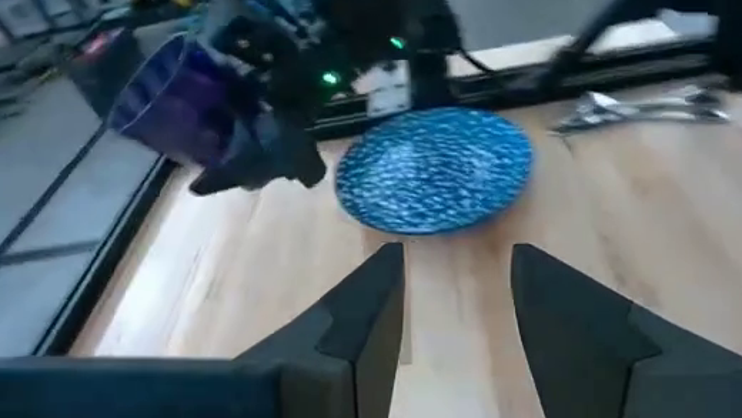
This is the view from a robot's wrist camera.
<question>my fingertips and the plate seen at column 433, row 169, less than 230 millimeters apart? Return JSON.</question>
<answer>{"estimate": false}</answer>
